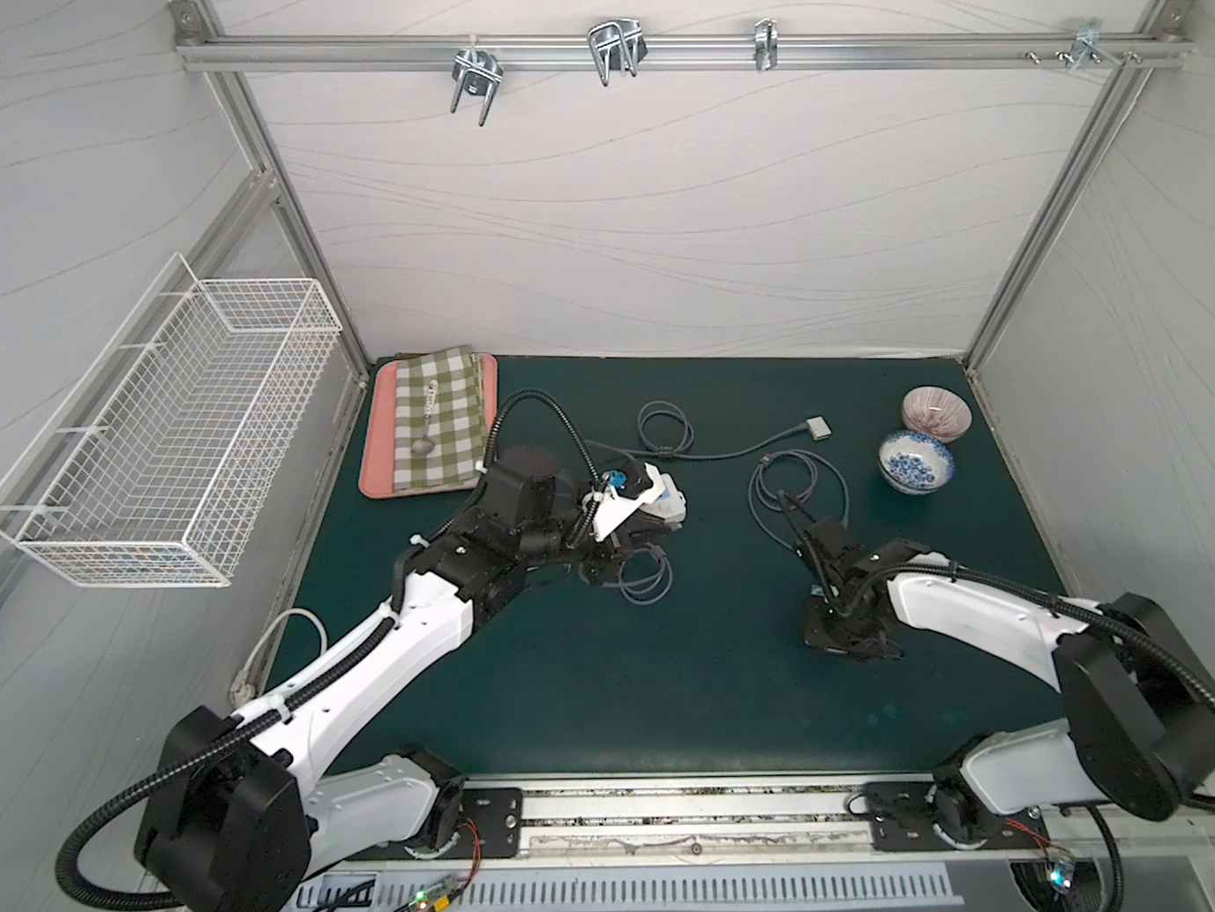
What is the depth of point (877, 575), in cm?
62.3
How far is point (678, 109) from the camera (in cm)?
89.9
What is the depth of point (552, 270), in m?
1.163
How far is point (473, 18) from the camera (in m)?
0.801
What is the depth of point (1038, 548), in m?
0.996
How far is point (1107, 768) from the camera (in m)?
0.463
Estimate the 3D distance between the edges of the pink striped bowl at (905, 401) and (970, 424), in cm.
11.3
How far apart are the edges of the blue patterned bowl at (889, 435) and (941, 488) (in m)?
0.116
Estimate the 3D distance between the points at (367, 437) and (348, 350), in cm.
21.2
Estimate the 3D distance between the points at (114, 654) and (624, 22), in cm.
91.2
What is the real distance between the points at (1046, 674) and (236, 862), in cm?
56.9
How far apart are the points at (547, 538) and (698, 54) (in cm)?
61.6
